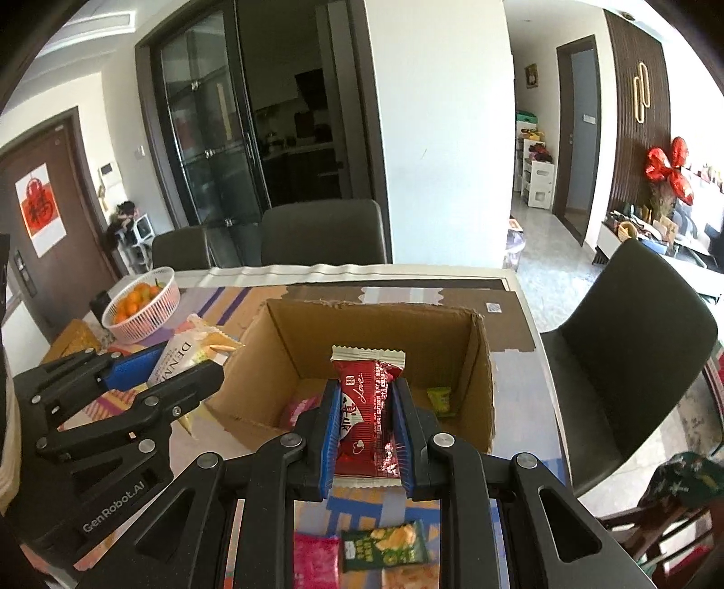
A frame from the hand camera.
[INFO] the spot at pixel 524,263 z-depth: 187.3 centimetres.
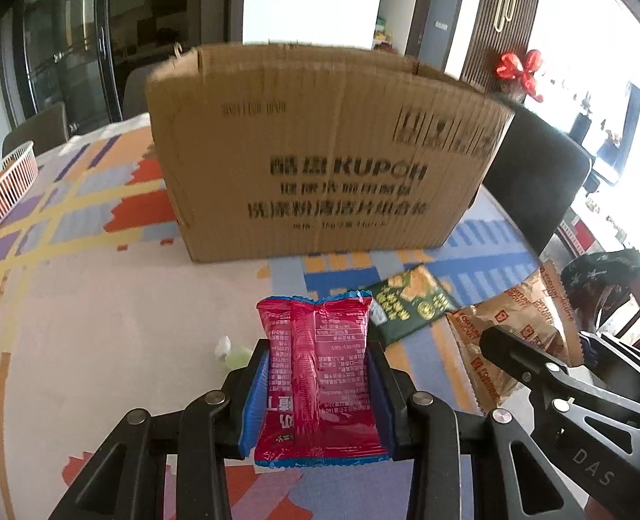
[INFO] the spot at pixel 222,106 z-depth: 11.3 centimetres.
